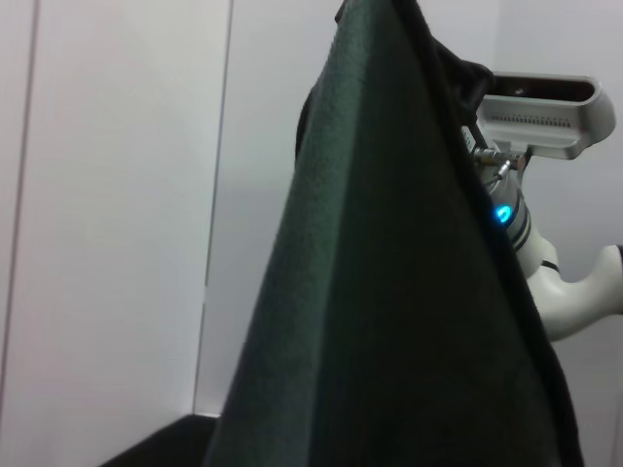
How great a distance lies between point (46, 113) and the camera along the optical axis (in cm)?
54.5

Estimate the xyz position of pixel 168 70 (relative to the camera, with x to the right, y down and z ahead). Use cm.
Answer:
(-16.3, -19.8, 71.3)

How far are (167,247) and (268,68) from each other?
0.284m

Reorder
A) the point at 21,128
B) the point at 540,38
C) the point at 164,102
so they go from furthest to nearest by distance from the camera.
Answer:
the point at 540,38 → the point at 164,102 → the point at 21,128

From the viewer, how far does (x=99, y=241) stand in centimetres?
63.4

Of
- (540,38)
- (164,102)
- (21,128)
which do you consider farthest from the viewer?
(540,38)

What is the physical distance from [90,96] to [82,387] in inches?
12.03

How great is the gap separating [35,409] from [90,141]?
0.268 meters

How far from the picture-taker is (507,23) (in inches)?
37.32

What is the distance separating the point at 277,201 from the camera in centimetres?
82.5

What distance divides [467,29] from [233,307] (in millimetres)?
490

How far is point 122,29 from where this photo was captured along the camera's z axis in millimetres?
628

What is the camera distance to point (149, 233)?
714 millimetres

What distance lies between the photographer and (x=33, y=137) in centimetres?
53.5

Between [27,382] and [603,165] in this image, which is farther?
[603,165]

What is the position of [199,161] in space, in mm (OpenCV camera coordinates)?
(-142, -101, 798)

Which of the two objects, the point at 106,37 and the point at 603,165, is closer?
the point at 106,37

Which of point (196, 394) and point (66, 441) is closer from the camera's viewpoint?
point (66, 441)

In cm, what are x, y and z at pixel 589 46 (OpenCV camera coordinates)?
(44.6, -29.9, 94.0)

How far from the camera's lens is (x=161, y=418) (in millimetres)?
798

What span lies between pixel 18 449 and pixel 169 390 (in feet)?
0.856

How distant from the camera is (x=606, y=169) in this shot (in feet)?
3.181

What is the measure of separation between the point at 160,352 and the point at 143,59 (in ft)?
1.195
